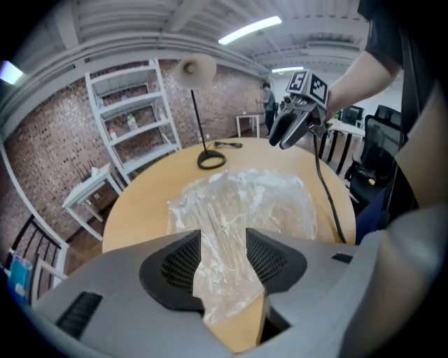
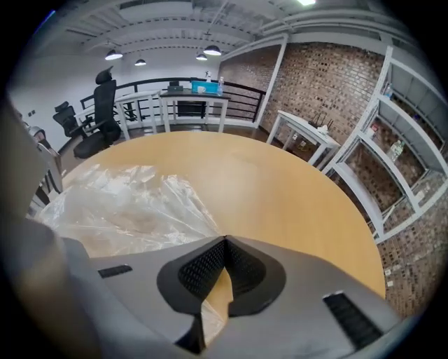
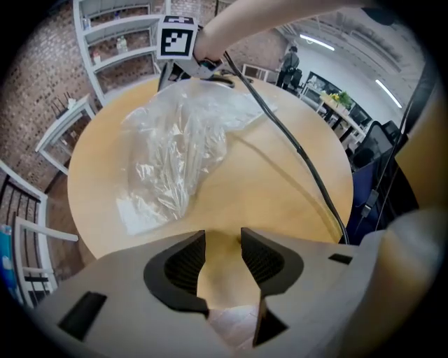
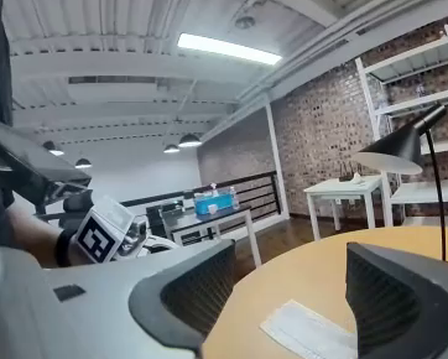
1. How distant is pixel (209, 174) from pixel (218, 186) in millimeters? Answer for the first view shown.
106
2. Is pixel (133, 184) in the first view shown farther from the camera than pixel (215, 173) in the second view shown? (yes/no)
yes
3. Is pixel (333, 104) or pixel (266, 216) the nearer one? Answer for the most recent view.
pixel (333, 104)
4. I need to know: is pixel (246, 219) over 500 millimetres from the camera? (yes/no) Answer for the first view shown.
no
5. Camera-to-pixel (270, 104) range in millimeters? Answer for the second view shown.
2067
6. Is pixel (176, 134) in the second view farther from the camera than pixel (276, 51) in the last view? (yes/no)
no
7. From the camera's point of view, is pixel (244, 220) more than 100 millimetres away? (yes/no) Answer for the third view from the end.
yes
